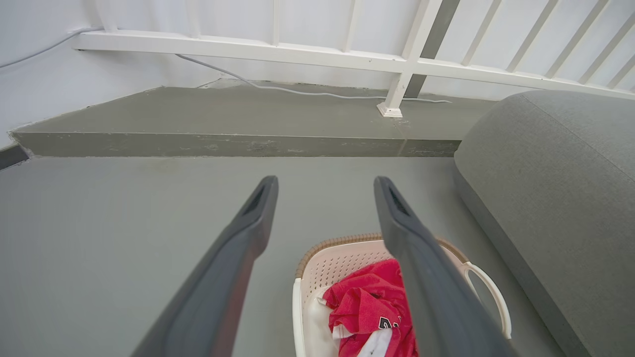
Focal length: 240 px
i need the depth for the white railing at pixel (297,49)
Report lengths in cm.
61.8

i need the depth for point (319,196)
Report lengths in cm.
61.1

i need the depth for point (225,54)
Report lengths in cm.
59.6

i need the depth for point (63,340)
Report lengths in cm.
34.0

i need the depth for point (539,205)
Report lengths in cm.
41.2

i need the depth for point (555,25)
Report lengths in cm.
74.6

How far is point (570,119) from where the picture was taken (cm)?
40.6

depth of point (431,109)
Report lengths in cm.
88.2

